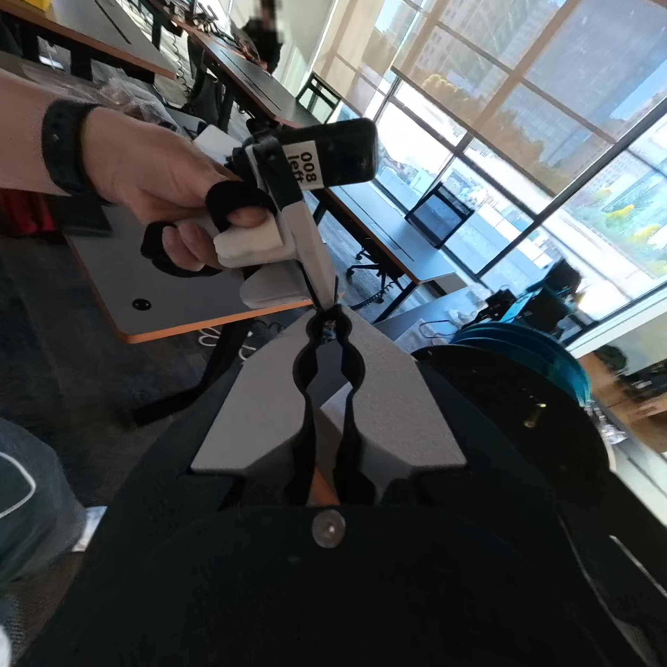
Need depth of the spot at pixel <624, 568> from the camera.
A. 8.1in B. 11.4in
A. 8.1in
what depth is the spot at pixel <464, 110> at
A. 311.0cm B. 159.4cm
A. 311.0cm
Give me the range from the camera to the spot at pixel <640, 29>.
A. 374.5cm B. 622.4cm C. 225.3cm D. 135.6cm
C. 225.3cm
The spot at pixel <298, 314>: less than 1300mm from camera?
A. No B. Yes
A. No
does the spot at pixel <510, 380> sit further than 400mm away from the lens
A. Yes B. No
B. No
